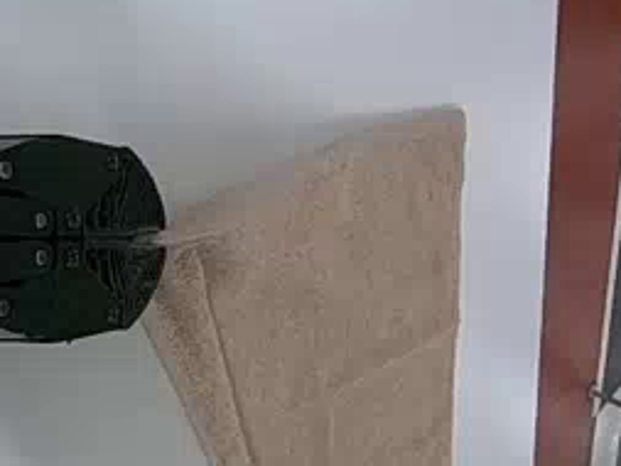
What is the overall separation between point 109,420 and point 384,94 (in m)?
0.279

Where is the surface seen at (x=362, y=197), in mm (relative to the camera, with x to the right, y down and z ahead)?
(38, -25, 382)

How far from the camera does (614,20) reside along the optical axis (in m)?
2.309

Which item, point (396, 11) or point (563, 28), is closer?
point (396, 11)

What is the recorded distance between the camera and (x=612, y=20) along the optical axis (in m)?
2.297

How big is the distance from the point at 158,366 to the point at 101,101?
0.518 feet

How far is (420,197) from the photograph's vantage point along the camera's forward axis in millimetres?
423

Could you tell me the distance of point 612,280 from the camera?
121.45 inches

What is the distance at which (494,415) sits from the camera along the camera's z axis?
60.6cm

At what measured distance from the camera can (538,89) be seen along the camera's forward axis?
0.499 metres

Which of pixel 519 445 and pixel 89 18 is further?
pixel 519 445

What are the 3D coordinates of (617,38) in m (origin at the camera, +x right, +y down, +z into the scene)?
(1.428, -0.909, 2.378)

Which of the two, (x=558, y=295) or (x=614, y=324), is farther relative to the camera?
(x=614, y=324)

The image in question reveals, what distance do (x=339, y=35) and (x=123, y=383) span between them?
0.255 meters

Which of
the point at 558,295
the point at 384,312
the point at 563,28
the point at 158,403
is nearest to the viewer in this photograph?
the point at 158,403

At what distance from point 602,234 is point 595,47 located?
104.6 centimetres

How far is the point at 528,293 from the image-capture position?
1.918 ft

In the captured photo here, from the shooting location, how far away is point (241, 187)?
0.331 m

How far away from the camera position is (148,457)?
342 millimetres

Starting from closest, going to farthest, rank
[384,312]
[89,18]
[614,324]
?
[89,18], [384,312], [614,324]

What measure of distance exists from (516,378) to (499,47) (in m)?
0.386

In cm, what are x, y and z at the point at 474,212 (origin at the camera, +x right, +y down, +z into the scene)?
(15.2, -1.9, 48.3)

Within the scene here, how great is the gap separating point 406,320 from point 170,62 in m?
0.274
